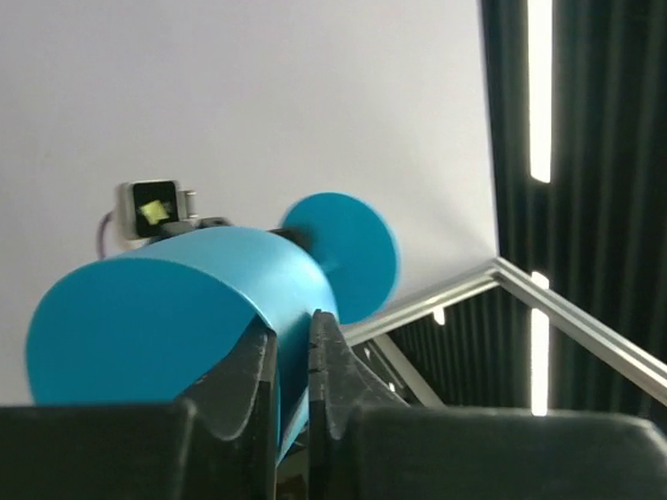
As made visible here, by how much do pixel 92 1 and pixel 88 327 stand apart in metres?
0.552

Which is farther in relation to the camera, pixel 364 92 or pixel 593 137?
pixel 593 137

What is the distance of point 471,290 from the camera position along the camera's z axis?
927 mm

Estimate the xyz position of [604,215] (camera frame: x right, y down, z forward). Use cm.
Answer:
(111.6, -14.3, 220.7)

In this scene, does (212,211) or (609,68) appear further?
(609,68)

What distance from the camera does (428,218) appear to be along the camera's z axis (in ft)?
2.811

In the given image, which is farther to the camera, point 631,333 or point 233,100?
point 631,333

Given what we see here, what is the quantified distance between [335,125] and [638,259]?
1.888 m

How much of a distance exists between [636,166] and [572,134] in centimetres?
29.7

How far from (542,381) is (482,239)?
93.28 inches

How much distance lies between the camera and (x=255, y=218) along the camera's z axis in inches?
28.96

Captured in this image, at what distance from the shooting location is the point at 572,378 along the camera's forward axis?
2.862 meters

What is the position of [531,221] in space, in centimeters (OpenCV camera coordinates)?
(97.9, -14.2, 263.6)

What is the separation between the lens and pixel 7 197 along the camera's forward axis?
23.44 inches

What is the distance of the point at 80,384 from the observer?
0.451 feet

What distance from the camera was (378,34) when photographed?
0.698m

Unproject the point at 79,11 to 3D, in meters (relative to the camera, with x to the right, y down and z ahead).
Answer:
(-0.283, -0.265, 0.552)

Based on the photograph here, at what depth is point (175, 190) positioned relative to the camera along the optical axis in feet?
1.277

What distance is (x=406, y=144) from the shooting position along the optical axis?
0.784 metres

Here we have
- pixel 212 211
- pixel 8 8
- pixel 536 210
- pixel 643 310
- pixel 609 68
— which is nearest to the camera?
pixel 8 8

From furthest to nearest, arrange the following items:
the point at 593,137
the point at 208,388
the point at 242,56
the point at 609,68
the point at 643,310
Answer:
the point at 643,310 > the point at 593,137 > the point at 609,68 > the point at 242,56 > the point at 208,388

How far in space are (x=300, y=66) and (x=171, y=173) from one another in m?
0.219

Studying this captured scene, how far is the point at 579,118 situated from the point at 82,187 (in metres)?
2.025
